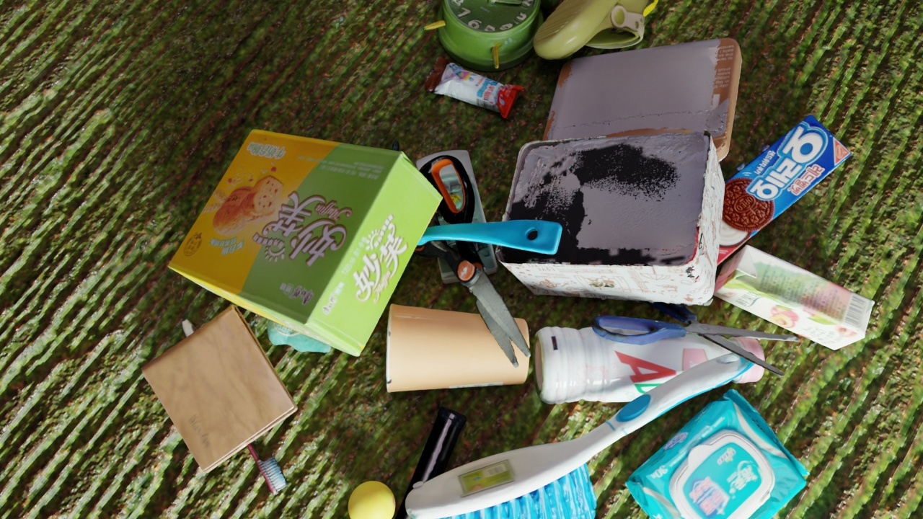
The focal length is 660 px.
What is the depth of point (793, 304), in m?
0.59
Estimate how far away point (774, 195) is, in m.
0.61
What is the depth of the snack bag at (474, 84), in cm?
69.8
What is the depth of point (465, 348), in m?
0.55
